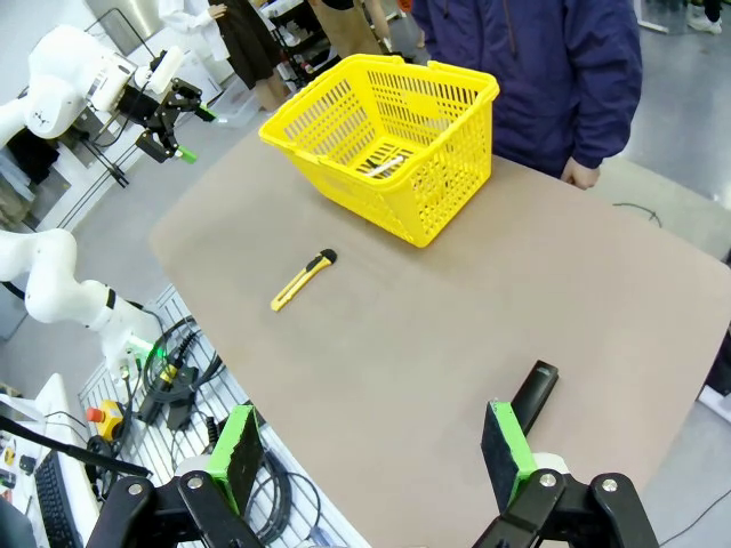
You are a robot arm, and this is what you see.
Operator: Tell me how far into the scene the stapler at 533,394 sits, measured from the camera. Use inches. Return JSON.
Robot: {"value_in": 17.1}
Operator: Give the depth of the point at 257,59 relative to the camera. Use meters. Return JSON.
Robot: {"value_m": 2.069}
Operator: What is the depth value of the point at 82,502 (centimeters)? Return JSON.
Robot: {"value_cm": 73.3}
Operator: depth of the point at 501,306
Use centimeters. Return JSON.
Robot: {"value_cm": 55.3}
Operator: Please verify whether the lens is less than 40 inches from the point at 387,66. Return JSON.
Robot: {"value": true}
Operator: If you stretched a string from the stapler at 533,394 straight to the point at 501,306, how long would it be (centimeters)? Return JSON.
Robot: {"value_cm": 15.1}
